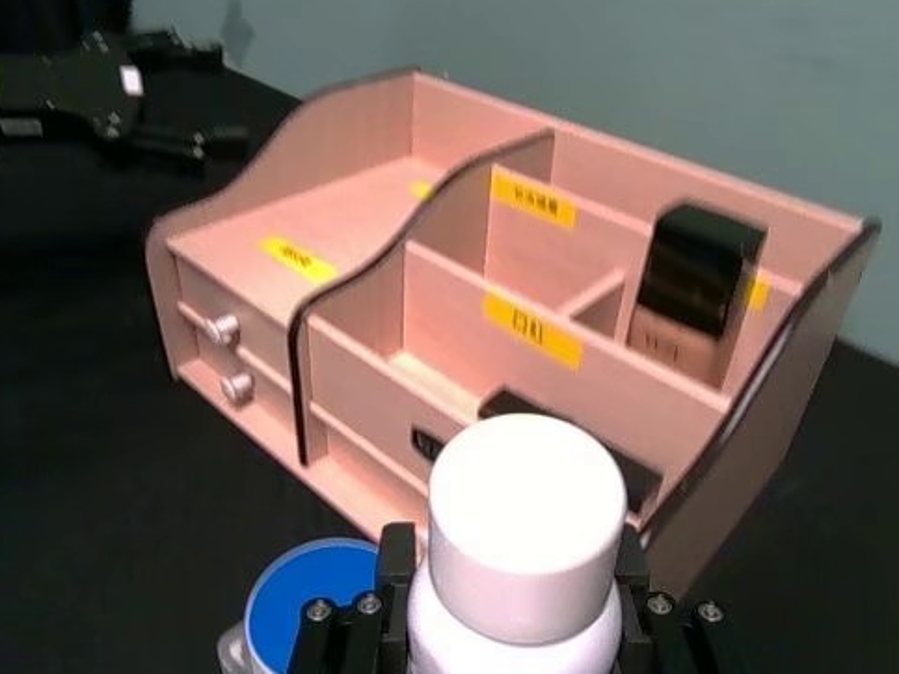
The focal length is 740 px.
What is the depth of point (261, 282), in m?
0.338
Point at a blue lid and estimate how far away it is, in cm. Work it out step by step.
Position in the image: (334, 568)
Edges: (250, 648), (355, 540)
Span in the image = sqrt((355 - 250)^2 + (648 - 540)^2) = 151 px
True span: about 4.8 cm
Distance from the camera = focal length * true span / span in the image = 740 * 4.8 / 151 = 23.5 cm
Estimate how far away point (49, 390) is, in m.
0.387
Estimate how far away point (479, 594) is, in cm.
12.1
